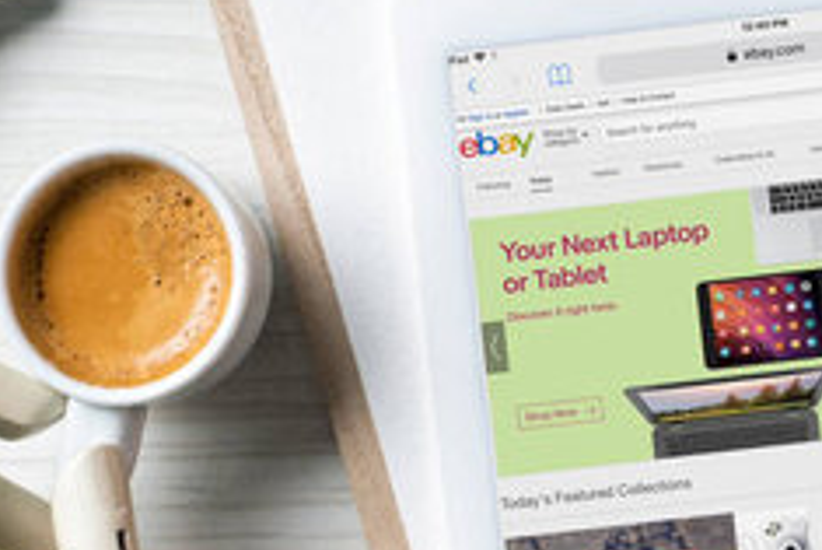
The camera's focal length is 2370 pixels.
> What's the spatial distance between the white coffee cup seen at (x=187, y=376) and the tablet seen at (x=809, y=495)? I need it in mm.
137 millimeters
> distance camera the tablet seen at (x=809, y=495)
I need it in mm.
527 millimeters
